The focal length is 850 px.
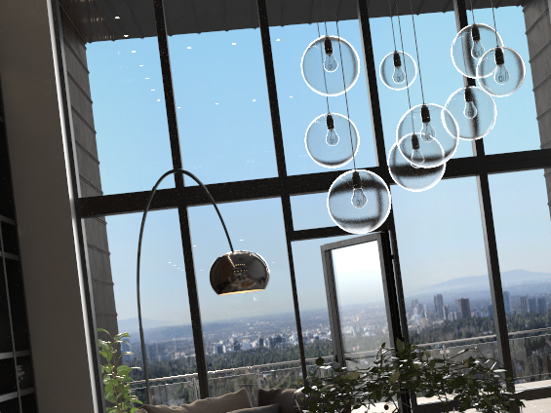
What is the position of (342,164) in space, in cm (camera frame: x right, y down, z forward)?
(30, -18, 377)

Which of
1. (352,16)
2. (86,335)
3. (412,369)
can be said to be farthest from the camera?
(352,16)

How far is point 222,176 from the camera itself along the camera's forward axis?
24.1 feet

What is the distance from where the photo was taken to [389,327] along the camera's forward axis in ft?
23.5

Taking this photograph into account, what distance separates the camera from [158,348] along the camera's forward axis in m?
7.15

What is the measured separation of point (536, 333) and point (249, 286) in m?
3.73

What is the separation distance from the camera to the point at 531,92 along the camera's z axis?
748cm

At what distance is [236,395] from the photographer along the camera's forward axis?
5674 mm

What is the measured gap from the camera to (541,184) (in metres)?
7.37

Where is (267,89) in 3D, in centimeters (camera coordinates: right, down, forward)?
(-6, -98, 738)

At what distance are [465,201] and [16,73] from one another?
12.6ft

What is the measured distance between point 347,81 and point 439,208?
159 inches

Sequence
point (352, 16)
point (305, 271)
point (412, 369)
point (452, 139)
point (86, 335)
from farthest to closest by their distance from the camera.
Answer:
point (305, 271) > point (352, 16) > point (86, 335) > point (452, 139) > point (412, 369)

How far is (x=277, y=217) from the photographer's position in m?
7.31

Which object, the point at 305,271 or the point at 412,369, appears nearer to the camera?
the point at 412,369

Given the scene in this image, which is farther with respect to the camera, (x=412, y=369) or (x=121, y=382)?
(x=121, y=382)

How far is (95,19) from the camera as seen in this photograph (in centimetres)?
752

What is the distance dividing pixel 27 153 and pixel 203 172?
4.55 feet

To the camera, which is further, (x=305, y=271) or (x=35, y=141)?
(x=305, y=271)

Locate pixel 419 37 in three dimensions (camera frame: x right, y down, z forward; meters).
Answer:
(1.26, -1.47, 7.53)

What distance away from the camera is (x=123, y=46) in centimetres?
749

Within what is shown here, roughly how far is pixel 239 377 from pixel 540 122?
3441 mm

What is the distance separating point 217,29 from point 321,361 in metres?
6.51
